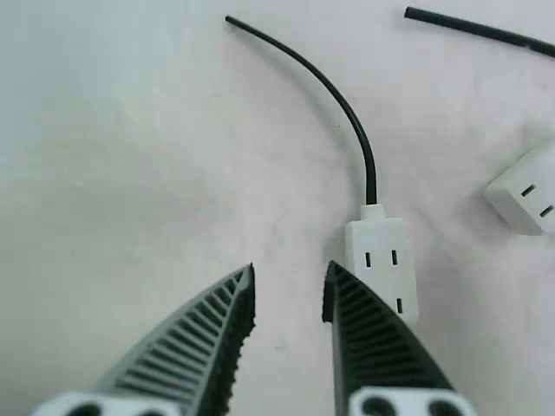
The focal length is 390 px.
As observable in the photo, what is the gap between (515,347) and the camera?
190mm

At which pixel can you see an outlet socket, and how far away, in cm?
[381,264], 17.9 cm

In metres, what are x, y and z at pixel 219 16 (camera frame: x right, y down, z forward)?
(-0.031, -0.105, 0.213)

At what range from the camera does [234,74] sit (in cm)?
21.0

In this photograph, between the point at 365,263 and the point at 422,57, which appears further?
the point at 422,57

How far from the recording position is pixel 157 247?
0.21m

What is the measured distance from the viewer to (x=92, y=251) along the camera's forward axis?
0.696 feet

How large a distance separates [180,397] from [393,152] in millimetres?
159

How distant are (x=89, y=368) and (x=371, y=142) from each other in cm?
19.0

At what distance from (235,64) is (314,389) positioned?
174 mm

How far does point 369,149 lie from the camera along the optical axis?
195 mm

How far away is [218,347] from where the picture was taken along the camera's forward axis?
92 mm

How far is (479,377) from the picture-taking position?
191 mm

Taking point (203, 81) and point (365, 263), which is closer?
point (365, 263)

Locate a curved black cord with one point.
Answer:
(352, 117)

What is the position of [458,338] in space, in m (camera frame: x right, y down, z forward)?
(0.088, 0.063, 0.192)

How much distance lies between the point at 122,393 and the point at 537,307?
193 mm

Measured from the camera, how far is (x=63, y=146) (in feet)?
0.71
